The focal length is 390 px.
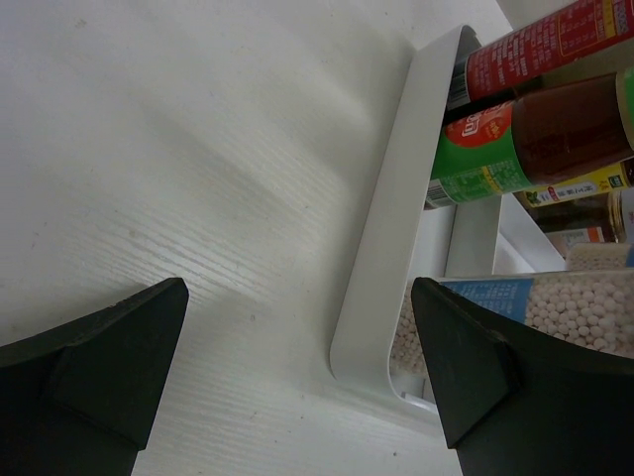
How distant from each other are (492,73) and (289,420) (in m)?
0.242

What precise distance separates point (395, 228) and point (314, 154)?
0.210ft

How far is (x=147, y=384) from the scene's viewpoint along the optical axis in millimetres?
116

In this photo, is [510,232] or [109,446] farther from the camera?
[510,232]

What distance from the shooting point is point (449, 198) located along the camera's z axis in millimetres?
251

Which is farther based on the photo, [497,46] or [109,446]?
[497,46]

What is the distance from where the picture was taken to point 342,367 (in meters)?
0.205

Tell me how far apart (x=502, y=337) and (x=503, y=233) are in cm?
31.3

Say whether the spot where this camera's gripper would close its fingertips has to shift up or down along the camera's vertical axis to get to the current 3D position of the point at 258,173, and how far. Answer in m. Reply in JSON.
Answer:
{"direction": "up", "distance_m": 0.053}

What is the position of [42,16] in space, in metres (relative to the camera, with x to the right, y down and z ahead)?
(-0.102, -0.086, 0.146)

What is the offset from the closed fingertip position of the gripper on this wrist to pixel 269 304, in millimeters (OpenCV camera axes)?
(-15, 14, 46)

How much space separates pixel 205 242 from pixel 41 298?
0.218ft

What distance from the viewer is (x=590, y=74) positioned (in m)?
0.214

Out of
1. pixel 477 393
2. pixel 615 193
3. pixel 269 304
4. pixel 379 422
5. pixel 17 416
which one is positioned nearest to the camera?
pixel 17 416

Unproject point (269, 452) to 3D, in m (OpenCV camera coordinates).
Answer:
(-0.019, 0.101, 0.185)

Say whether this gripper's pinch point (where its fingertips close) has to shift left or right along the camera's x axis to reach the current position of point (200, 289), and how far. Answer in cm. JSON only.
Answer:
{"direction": "left", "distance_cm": 4.4}

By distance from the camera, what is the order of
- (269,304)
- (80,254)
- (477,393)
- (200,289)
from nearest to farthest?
(477,393), (80,254), (200,289), (269,304)

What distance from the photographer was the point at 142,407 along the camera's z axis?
11.2 cm

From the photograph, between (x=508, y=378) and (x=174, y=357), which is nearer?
(x=508, y=378)

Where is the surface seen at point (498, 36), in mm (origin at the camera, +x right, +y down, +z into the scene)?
(214, -234, 432)

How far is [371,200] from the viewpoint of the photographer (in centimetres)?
25.0

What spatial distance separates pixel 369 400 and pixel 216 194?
14.9 cm

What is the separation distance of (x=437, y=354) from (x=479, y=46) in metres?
0.267

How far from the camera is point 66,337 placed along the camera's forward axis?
8.7 centimetres

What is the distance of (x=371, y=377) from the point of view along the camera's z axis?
188 mm

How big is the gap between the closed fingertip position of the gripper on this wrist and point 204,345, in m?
0.055

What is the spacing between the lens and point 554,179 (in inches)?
8.19
